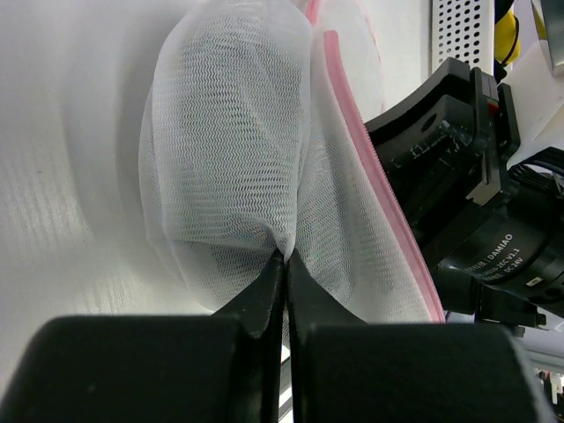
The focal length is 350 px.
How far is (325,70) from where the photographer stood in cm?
13.5

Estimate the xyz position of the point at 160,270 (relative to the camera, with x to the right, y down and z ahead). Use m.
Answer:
(-0.065, 0.029, 0.176)

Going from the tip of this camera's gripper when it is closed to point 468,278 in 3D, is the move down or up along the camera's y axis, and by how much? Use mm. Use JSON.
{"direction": "down", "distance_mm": 72}

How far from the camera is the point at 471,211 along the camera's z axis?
0.419ft

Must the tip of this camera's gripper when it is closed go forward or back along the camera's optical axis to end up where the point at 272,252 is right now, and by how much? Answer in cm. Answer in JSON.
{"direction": "back", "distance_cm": 2.0}

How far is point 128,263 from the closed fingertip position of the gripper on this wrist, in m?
0.07

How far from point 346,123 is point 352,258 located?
0.175 feet

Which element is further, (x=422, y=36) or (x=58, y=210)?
(x=422, y=36)

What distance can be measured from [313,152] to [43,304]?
0.12 m

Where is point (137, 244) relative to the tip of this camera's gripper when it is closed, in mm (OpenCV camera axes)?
(-71, -3, 17)

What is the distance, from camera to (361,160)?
13.2 centimetres

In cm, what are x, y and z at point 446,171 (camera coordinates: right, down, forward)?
(5.8, -1.5, 12.5)

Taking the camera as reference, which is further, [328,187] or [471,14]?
[471,14]

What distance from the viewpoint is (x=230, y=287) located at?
5.42 inches

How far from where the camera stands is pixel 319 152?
0.14m

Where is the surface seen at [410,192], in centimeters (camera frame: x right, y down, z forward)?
(5.2, -0.9, 14.5)

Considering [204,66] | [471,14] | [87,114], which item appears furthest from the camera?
[471,14]

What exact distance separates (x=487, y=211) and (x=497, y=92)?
57mm

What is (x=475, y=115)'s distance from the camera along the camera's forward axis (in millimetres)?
125

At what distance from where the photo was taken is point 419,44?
1.587 feet

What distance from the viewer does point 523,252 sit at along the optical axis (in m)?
0.15

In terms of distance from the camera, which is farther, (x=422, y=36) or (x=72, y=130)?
(x=422, y=36)

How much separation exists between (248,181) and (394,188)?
0.208 feet

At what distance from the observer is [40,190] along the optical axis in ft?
0.44

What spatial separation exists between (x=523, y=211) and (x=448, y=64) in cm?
7.2

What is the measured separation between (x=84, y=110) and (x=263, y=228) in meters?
0.10

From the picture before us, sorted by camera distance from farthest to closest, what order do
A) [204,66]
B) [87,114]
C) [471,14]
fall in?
[471,14] → [87,114] → [204,66]
